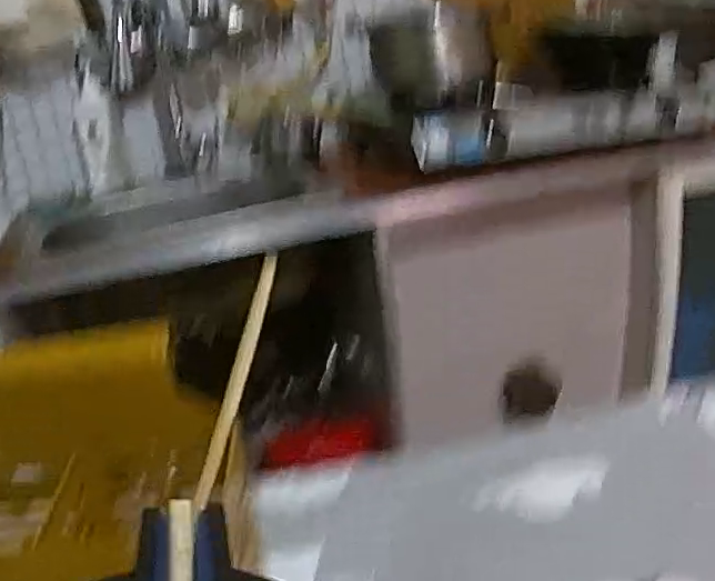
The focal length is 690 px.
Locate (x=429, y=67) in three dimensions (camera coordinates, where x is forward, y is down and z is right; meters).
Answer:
(1.179, -0.394, 0.142)

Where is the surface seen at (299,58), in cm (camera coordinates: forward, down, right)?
(144.3, -50.8, -10.9)

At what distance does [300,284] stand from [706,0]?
133.7 centimetres

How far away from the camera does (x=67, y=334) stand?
1025 mm

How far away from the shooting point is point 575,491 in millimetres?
379

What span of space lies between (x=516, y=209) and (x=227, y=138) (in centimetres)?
63.0

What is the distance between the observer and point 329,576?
1.104 ft

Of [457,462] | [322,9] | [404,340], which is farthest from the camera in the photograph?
[322,9]

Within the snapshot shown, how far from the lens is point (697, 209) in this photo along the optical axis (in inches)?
48.74

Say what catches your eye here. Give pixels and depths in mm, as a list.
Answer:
- basket (43, 496): 272 mm

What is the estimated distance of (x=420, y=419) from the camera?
122.9 centimetres

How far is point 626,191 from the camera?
123.8 centimetres

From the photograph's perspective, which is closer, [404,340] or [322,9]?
[404,340]

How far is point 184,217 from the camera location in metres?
1.09

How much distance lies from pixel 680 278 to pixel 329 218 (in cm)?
75.6

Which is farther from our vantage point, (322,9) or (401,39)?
(322,9)

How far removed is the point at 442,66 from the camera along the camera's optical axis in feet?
3.86

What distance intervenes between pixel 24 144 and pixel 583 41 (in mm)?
1197
